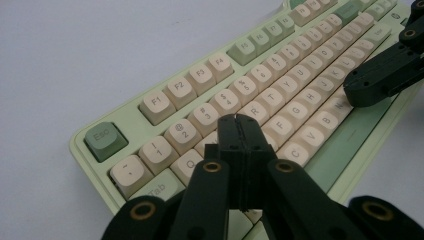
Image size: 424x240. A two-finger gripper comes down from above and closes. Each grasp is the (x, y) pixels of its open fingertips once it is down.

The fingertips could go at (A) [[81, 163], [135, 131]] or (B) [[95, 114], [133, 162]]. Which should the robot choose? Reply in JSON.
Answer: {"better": "A", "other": "blocked"}

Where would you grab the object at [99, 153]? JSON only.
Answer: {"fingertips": [[74, 162], [134, 123]]}

